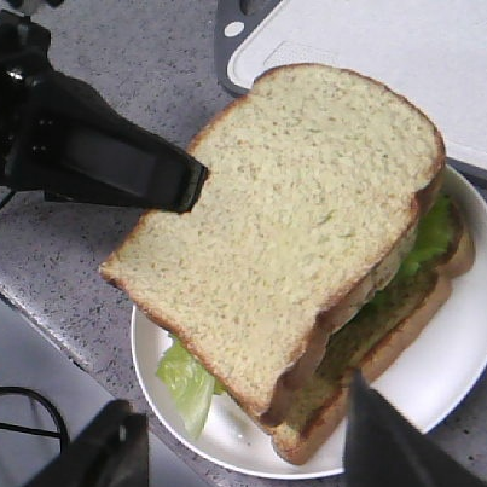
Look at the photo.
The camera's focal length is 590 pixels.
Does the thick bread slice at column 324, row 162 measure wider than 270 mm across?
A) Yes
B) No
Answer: B)
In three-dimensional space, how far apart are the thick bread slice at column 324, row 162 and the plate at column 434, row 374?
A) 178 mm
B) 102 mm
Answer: B)
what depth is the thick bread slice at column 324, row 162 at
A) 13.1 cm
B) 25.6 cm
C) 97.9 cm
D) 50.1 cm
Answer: B)
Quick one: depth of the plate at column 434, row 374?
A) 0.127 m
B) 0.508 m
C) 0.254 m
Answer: C)
